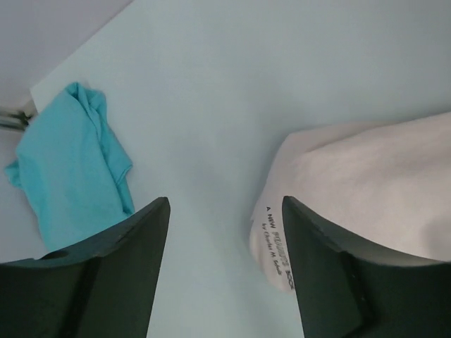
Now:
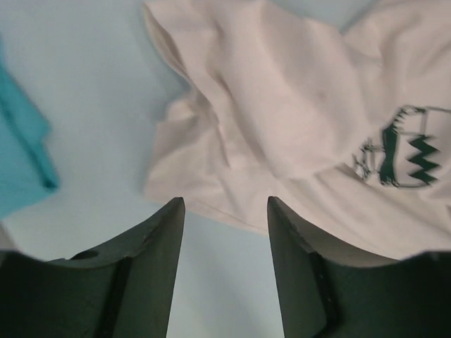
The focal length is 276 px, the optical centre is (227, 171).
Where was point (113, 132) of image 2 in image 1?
[179, 168]
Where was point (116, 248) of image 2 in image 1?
on the gripper
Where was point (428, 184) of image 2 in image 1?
out of view
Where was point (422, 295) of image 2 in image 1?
on the gripper
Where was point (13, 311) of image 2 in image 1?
on the gripper
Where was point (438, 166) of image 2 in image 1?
out of view
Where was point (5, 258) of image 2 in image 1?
on the gripper
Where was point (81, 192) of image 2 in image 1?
hidden
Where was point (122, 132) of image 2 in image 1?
[186, 167]
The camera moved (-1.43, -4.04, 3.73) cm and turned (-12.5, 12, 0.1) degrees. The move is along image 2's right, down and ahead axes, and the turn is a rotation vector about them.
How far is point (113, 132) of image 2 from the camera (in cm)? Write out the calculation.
In image 1: (179, 168)
Lens distortion: small
Without the rotation = (179, 168) rotated by (12.5, -12, -0.1) degrees = (114, 104)
Shift in y = 104 - 132 = -28 px
Pixels from centre = 104 - 171 = -67 px
Depth = (focal length * move down - pixels from centre * move ahead) / shift = (276 * (-4.04) - (-67) * 3.73) / (-28) = (-1115.04 - (-249.91)) / (-28) = -865.13 / (-28) = 30.9 cm
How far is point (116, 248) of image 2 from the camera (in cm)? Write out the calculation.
In image 1: it moves with the camera, so can't triangulate
Depth by eye: about 8.1 cm
